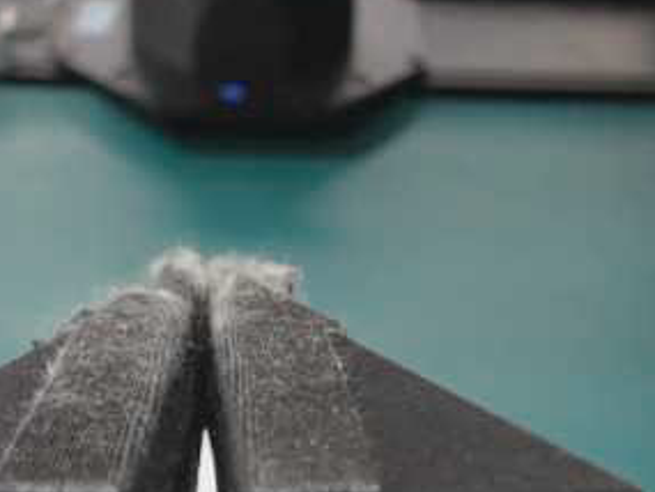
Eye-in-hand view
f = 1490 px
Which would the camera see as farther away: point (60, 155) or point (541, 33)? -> point (541, 33)
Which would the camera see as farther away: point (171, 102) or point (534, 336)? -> point (171, 102)
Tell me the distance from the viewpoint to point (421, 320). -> 65.5 cm
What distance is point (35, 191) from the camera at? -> 72.7 cm
